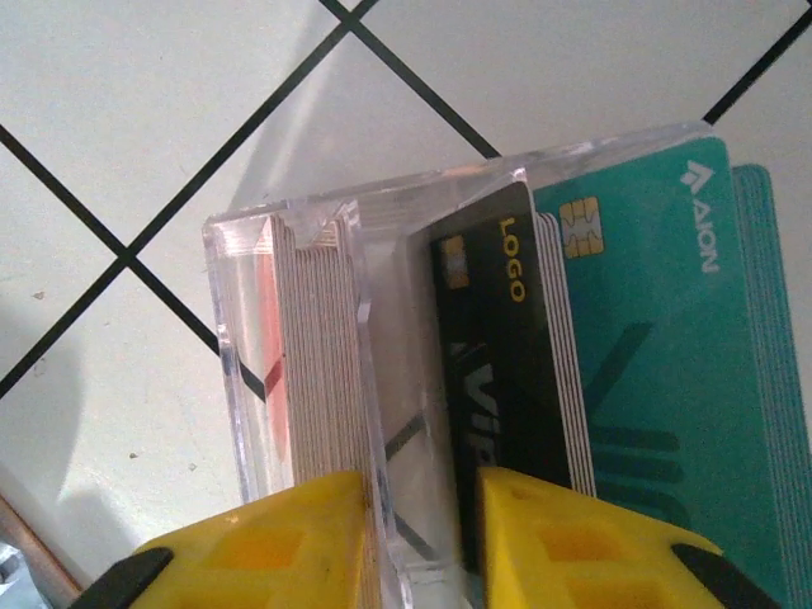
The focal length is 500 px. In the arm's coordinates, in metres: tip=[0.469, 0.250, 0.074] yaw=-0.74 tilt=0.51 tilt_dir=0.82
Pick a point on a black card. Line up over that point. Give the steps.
Black card: at (495, 330)
Where the gripper would land: (414, 434)
Offset right in the image ≈ 0.016 m
Offset up in the image ≈ 0.030 m
Image right, in the arm's axes = (cos(yaw), sin(yaw)) = (cos(-0.74), sin(-0.74)) = (0.738, -0.674)
Image up, in the arm's axes = (-sin(yaw), cos(yaw)) = (0.674, 0.738)
Move = offset right * image right + offset up * image up = 0.016 * (0.738, -0.674) + 0.030 * (0.674, 0.738) = (0.032, 0.011) m
New position = tip + move = (0.469, 0.250) + (0.032, 0.011) = (0.501, 0.261) m
Length of the move = sqrt(0.032^2 + 0.011^2) = 0.034 m
Lined up to begin with (within 0.02 m)? 0.034 >= 0.02, so no
